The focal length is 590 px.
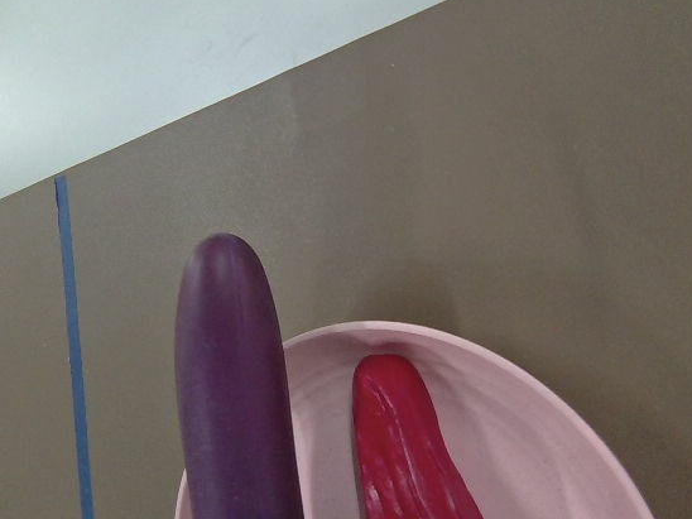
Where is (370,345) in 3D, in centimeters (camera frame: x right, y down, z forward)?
(1.0, 3.4, 23.3)

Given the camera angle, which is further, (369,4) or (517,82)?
(369,4)

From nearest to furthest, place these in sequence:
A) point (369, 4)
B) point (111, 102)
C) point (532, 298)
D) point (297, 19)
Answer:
point (532, 298) < point (369, 4) < point (297, 19) < point (111, 102)

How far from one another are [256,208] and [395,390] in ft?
0.400

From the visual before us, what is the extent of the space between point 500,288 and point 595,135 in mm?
66

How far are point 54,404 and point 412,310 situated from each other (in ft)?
0.804

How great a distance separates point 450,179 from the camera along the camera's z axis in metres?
0.244

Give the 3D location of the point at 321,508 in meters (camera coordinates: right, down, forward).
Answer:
(-0.011, 0.110, 0.257)

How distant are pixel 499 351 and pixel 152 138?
225mm

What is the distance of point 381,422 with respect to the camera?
21.7 cm

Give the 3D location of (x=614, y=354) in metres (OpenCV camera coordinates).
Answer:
(0.096, 0.034, 0.208)

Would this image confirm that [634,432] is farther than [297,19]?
No

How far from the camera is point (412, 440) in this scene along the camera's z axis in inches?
8.33

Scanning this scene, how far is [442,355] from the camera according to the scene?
21.9 centimetres

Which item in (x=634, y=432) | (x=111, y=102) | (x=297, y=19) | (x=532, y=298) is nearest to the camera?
(x=634, y=432)

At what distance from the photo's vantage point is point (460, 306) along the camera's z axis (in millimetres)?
238

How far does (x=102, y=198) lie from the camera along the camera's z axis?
0.349 metres

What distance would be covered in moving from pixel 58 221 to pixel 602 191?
31.5 cm

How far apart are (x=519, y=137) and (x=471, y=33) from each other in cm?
5.0

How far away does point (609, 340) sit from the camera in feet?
0.688

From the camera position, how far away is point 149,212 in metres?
0.329

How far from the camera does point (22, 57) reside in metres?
0.569

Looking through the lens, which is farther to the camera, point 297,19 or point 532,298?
point 297,19
